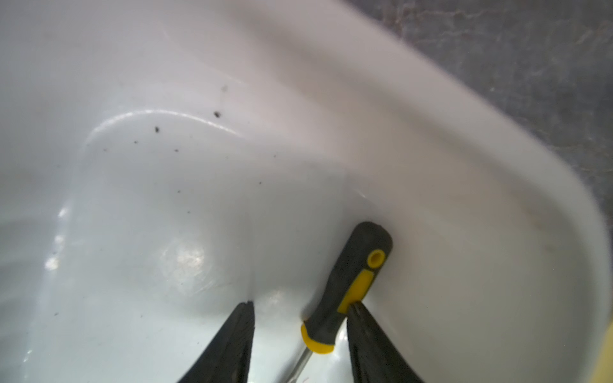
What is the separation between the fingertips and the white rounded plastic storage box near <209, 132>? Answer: Approximately 8.0 cm
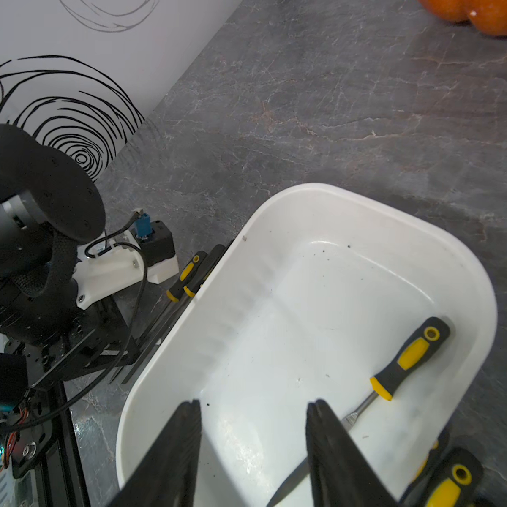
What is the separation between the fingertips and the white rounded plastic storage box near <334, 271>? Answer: Approximately 16.7 cm
